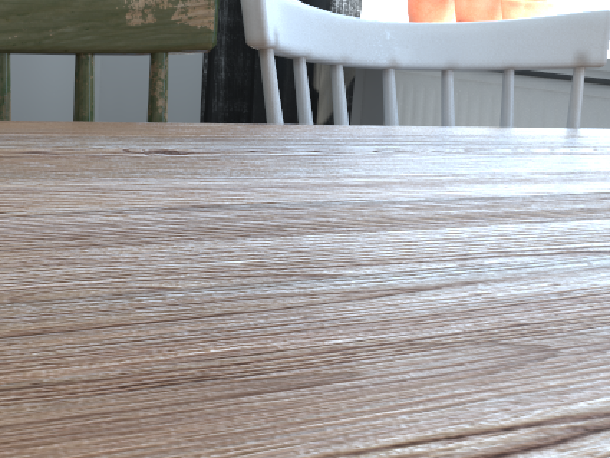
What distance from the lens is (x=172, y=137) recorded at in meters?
0.92

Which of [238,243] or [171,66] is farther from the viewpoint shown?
[171,66]

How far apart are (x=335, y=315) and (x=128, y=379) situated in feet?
0.34

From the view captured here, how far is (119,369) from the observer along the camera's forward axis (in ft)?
1.14

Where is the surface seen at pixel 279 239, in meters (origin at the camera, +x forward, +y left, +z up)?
(0.56, 0.01, 0.00)

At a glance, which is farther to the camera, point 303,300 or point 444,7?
point 444,7

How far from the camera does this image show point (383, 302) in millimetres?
447

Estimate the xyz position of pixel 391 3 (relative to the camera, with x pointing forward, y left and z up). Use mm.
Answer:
(3828, -262, 686)

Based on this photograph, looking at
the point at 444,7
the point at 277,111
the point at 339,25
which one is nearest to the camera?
the point at 277,111

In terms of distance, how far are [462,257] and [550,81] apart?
2583 mm

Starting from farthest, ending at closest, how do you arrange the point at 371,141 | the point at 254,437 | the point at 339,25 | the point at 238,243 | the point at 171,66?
the point at 171,66
the point at 339,25
the point at 371,141
the point at 238,243
the point at 254,437

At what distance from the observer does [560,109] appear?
3022 millimetres

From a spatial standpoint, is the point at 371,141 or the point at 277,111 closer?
the point at 371,141

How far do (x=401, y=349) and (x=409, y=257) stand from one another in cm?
16

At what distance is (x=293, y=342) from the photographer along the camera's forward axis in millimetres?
385

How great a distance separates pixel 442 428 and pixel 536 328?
0.12 metres

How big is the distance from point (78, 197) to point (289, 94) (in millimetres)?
3064

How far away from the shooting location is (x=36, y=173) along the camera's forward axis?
70cm

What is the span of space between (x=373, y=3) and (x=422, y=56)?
8.40 ft

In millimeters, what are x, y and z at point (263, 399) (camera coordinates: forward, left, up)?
(326, 10, -43)

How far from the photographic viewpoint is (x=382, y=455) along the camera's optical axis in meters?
0.29

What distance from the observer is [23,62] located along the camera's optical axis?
15.9 ft

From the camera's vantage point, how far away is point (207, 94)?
3.98 m
